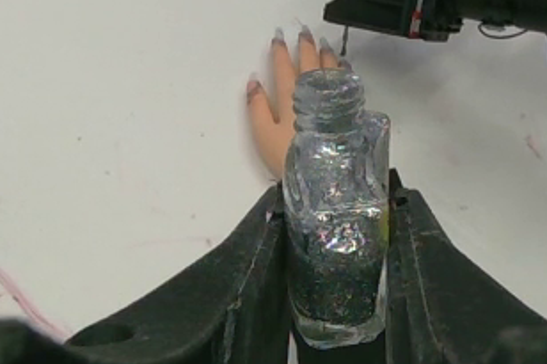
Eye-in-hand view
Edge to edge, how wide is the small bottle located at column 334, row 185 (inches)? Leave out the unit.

0.7

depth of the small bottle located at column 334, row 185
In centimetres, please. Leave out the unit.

12.1

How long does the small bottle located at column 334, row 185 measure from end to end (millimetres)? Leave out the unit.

51

